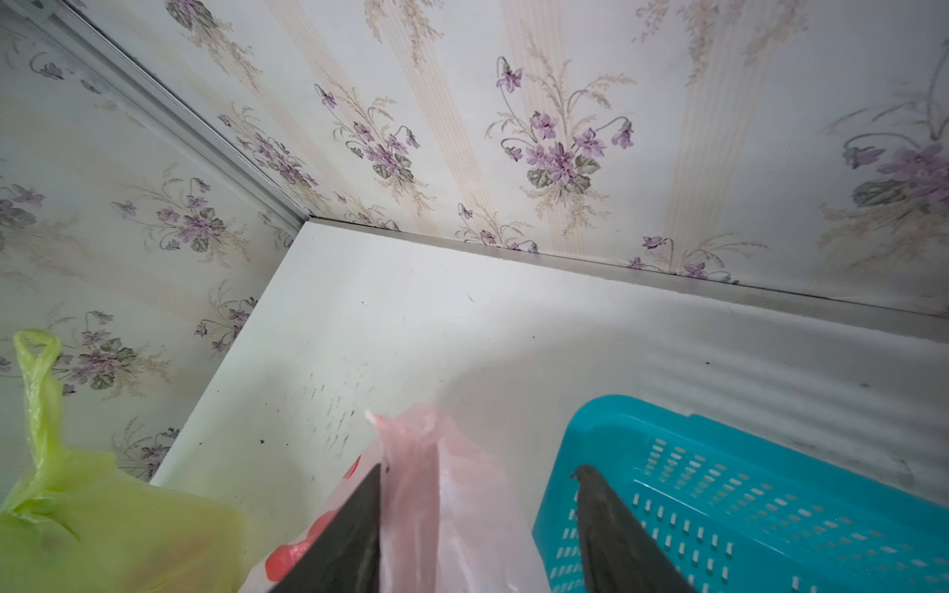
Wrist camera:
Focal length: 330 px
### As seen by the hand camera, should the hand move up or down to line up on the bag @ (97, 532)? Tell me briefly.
Down from the camera's view.

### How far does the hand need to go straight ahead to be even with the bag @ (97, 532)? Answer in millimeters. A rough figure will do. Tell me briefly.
Approx. 104 millimeters.

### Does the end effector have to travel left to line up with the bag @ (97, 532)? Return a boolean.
True

